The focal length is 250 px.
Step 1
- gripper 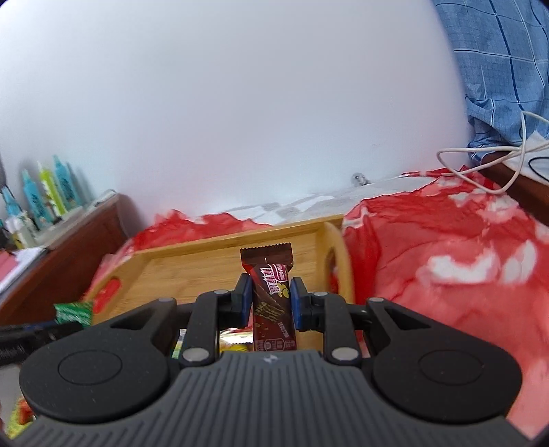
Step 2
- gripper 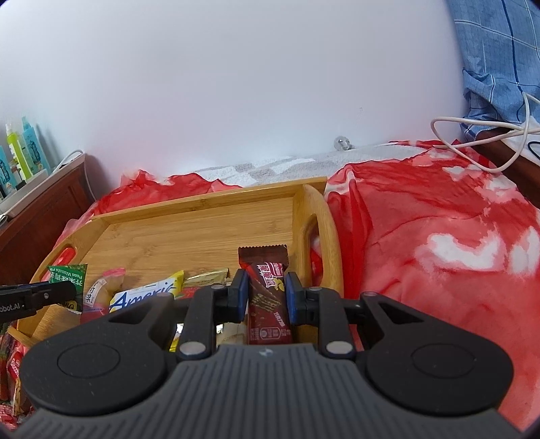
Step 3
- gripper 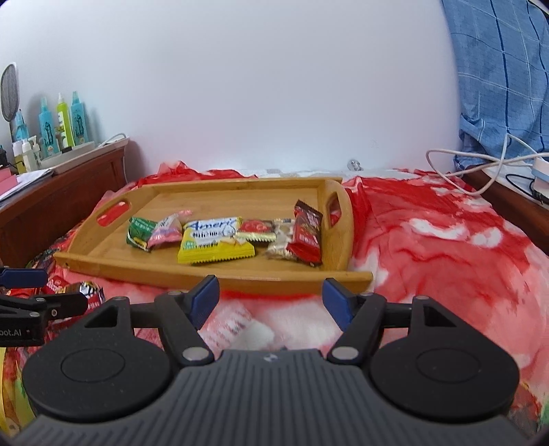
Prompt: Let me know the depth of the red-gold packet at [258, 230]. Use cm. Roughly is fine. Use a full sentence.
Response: The red-gold packet at [258, 230] appears at a camera distance of 27 centimetres.

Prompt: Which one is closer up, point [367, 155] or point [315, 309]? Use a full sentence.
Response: Depth-wise, of point [367, 155] and point [315, 309], the nearer is point [315, 309].

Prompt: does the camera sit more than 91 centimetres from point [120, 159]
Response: no

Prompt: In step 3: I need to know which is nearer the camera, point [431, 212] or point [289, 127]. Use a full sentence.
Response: Of the two, point [431, 212] and point [289, 127], the one nearest the camera is point [431, 212].

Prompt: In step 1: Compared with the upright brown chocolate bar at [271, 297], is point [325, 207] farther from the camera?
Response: yes

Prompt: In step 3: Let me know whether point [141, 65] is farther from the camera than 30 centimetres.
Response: yes

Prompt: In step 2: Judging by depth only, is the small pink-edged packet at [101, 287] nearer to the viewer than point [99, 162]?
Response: yes

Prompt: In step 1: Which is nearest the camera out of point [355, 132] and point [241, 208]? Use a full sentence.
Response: Of point [241, 208] and point [355, 132], the one nearer the lens is point [355, 132].

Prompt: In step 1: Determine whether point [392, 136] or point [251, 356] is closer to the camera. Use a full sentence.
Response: Measured from the camera, the closer of point [392, 136] and point [251, 356] is point [251, 356].

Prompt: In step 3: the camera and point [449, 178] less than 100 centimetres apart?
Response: yes

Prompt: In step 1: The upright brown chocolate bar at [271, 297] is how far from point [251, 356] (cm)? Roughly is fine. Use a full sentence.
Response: The straight-line distance between point [251, 356] and the upright brown chocolate bar at [271, 297] is 7 centimetres.

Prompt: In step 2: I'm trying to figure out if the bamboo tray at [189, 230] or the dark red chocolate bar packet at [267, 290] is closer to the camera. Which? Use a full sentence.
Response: Of the bamboo tray at [189, 230] and the dark red chocolate bar packet at [267, 290], the one in front from the camera's view is the dark red chocolate bar packet.

